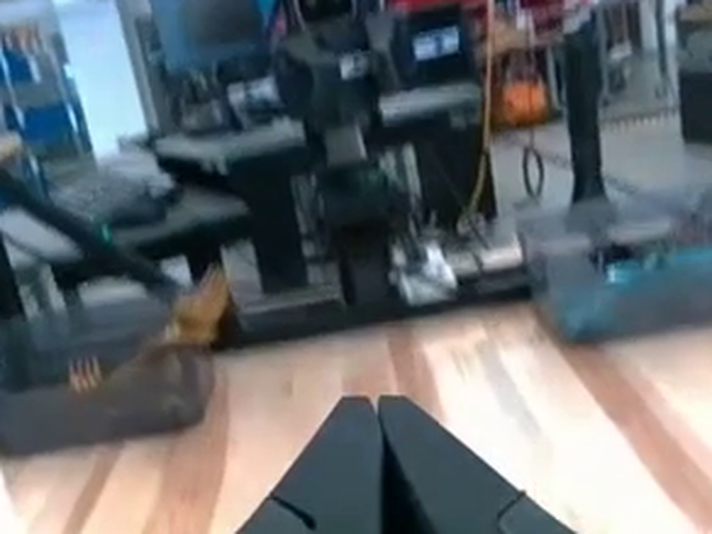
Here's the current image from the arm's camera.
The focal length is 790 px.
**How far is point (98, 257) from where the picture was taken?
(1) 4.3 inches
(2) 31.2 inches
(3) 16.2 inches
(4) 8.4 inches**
2

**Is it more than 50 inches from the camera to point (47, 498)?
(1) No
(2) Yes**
1

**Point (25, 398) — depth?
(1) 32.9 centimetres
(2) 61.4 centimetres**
2

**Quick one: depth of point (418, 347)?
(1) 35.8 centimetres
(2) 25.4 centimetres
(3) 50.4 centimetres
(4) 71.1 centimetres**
4

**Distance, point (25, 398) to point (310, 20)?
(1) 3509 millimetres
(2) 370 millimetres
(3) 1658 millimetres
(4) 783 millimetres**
2

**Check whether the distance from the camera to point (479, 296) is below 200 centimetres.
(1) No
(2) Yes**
2

